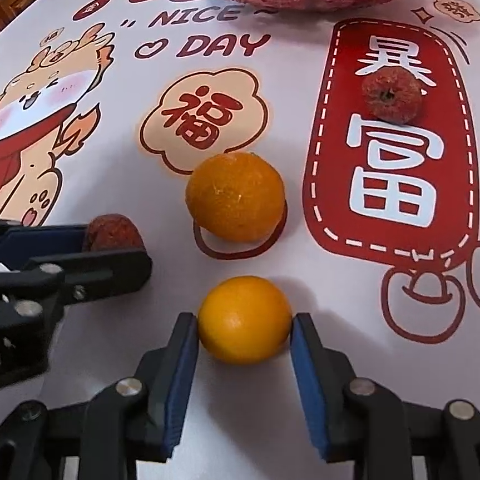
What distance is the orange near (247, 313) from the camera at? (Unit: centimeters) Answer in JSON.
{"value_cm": 11.0}
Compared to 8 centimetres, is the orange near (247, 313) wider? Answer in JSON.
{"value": false}
